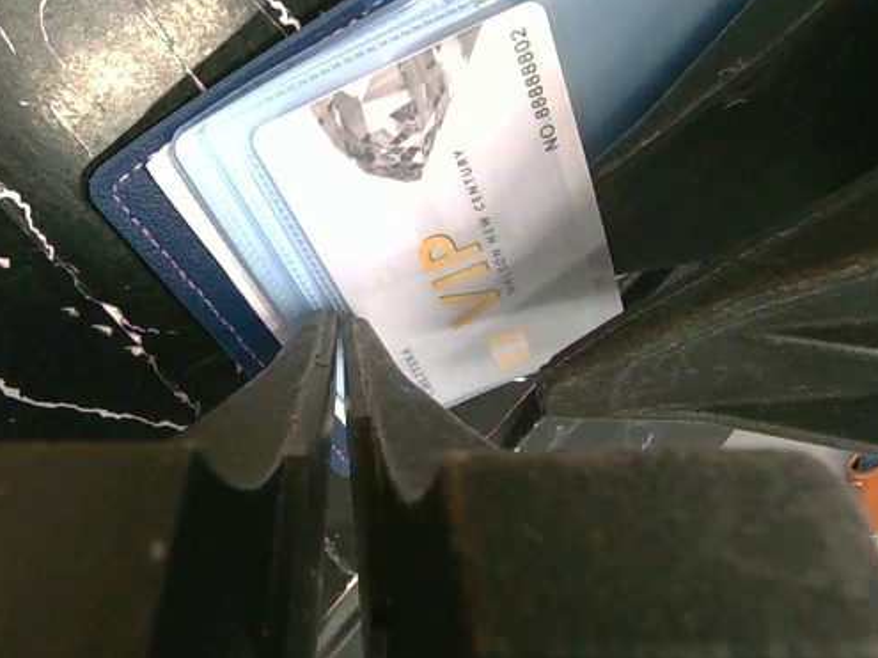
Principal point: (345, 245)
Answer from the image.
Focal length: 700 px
(1) Please provide the x, y, z coordinates, in centimetres, of the thin white card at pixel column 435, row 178 in a frame centered at the closed fingertips of the gripper and aligned with the camera (x forward, y left, z up).
Solution: [-2.0, -1.9, 3.1]
